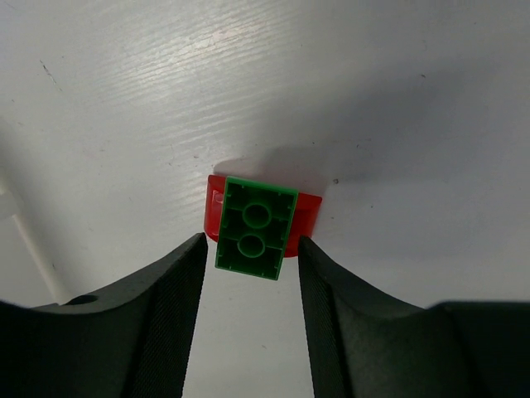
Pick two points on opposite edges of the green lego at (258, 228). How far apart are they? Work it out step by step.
Physical size ≈ 3.1 cm
Endpoints: (221, 221), (288, 235)
Apparent size = √((288 - 221)² + (235 - 221)²) = 68 px
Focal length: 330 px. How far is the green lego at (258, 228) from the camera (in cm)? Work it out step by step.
Distance = focal length · physical size / apparent size = 330 · 3.1 / 68 = 15.0 cm
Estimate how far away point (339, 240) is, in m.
0.19
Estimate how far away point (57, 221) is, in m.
0.21
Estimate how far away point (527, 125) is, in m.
0.15
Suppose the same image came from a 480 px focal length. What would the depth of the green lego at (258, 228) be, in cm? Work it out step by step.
Distance = focal length · physical size / apparent size = 480 · 3.1 / 68 = 21.9 cm
